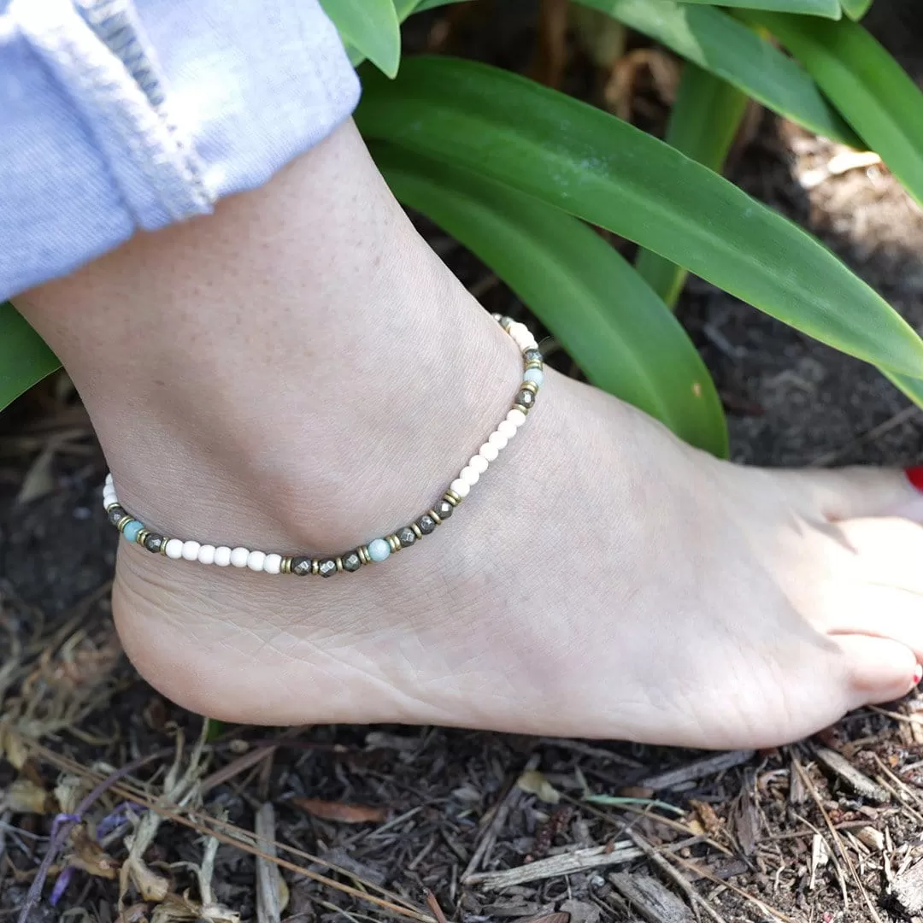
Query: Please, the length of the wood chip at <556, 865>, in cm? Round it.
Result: Around 5 centimeters long.
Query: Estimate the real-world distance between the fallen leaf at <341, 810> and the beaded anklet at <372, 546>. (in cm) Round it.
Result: Straight line: 9 centimeters.
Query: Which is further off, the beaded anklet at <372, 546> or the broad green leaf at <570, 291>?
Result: The broad green leaf is more distant.
